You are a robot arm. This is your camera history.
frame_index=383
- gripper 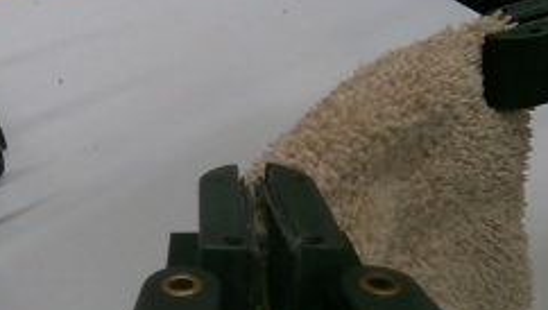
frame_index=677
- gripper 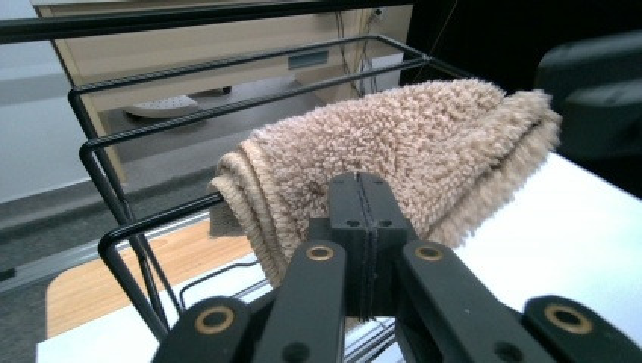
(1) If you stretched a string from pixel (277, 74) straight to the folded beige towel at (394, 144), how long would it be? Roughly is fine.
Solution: 57 inches.
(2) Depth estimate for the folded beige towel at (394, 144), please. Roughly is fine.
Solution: 5 inches.
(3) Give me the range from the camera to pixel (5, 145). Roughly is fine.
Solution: 41 inches.
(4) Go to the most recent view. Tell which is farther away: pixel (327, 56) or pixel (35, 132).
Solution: Pixel (327, 56).
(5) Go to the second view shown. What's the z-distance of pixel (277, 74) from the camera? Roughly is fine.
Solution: 59 inches.
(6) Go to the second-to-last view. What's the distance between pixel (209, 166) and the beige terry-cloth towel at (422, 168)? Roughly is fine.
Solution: 6 inches.
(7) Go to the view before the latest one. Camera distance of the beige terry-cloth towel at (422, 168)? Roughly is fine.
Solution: 6 inches.
